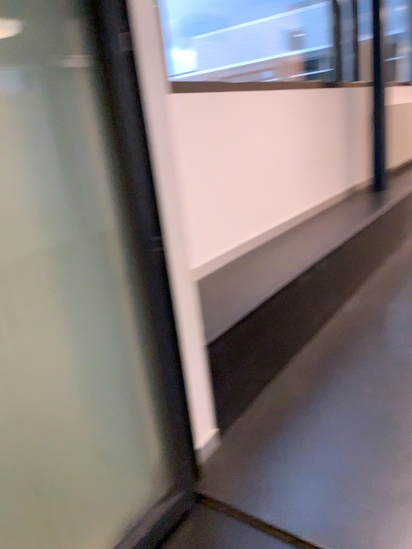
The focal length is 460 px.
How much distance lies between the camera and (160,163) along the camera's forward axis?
2465 millimetres

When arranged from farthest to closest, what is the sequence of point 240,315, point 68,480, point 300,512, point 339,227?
point 339,227, point 240,315, point 300,512, point 68,480

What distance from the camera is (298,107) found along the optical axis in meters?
3.97

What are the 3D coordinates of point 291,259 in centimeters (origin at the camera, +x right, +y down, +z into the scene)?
(57, -6, 301)

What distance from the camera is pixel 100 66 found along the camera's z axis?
4.31 feet

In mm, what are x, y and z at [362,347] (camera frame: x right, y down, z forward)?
(933, 468, 2699)

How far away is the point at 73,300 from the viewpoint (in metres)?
1.42

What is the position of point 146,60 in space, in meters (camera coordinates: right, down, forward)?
(-0.23, -0.81, 1.76)

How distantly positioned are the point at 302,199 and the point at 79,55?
317cm

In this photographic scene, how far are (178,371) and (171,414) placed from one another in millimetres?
208

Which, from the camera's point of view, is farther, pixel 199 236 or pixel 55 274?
pixel 199 236

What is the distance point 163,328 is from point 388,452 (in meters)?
1.06

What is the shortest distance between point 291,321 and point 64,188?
1.87m

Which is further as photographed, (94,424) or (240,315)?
(240,315)

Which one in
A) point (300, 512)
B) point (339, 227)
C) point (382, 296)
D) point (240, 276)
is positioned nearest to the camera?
point (300, 512)

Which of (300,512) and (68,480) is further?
(300,512)

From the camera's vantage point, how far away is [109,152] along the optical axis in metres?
1.35

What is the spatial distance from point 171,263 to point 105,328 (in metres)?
1.15

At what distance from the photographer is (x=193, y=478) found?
1872 millimetres

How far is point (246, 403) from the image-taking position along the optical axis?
2.31 meters

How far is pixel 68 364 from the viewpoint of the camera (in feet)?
4.65

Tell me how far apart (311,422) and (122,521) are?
0.94m

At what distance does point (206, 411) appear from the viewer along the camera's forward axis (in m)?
2.07
